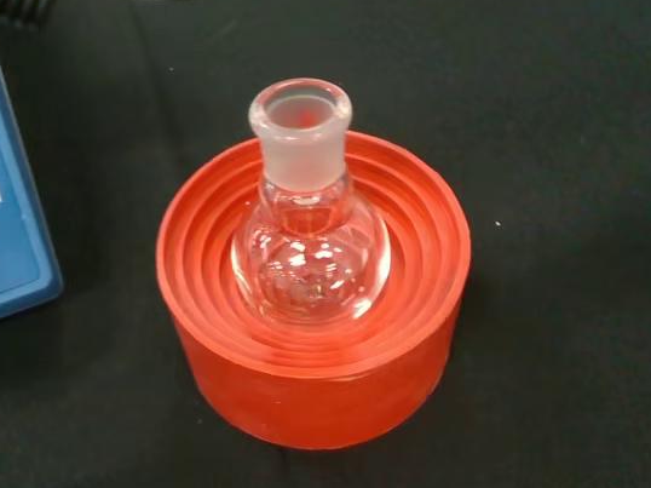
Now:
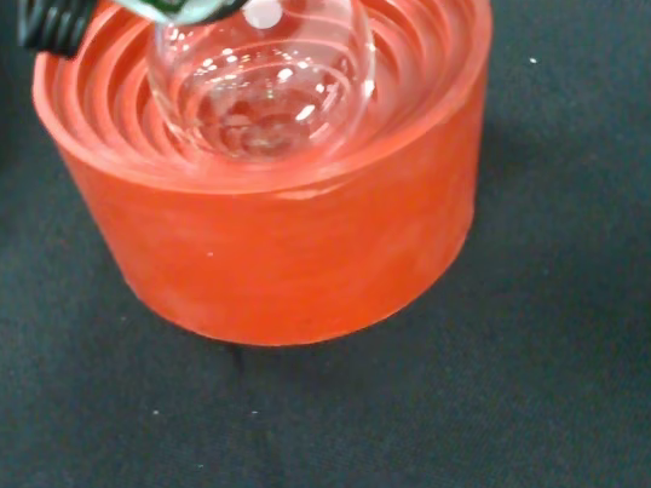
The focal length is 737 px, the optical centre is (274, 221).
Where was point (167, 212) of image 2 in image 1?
[254, 380]
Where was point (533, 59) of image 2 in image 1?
[497, 223]
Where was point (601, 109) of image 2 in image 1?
[544, 268]
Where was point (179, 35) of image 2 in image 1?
[262, 243]
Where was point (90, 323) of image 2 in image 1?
[175, 424]
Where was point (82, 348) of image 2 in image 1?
[172, 443]
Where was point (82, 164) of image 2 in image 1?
[196, 342]
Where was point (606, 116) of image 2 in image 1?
[547, 274]
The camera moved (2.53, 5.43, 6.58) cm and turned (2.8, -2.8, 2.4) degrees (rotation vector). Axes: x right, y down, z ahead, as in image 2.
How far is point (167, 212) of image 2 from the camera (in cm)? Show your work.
In image 1: (254, 380)
Lens distortion: small
Corrected for the turn = (254, 380) rotated by (-2.8, 2.8, -2.4) degrees = (298, 418)
Shift in y = 418 - 212 = 206 px
Pixels from centre = 418 - 221 = 197 px
Depth = (focal length · move down - pixels from centre · move ahead) / shift = (737 · 5.43 - 197 · 6.58) / 206 = (4001.91 - 1296.26) / 206 = 2705.65 / 206 = 13.1 cm
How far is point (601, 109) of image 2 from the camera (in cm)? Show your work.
In image 1: (544, 268)
Lens distortion: small
Corrected for the turn = (544, 268) rotated by (-2.8, 2.8, -2.4) degrees = (589, 293)
Shift in y = 293 - 109 = 184 px
Pixels from centre = 293 - 221 = 72 px
Depth = (focal length · move down - pixels from centre · move ahead) / shift = (737 · 5.43 - 72 · 6.58) / 184 = (4001.91 - 473.76) / 184 = 3528.15 / 184 = 19.2 cm
